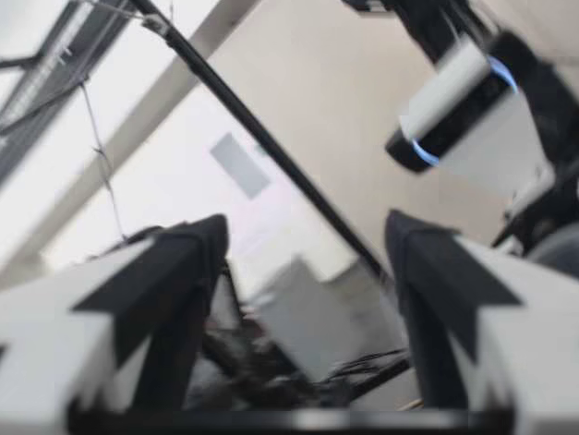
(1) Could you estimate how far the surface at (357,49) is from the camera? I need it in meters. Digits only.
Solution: 1.93
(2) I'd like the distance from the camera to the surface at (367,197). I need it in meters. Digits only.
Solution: 2.01
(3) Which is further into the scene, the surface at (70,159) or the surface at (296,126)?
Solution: surface at (70,159)
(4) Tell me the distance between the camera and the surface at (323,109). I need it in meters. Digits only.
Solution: 2.01
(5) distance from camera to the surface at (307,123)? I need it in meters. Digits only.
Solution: 2.03
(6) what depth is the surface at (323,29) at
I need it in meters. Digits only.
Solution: 1.96
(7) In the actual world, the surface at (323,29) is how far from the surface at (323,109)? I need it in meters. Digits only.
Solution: 0.26
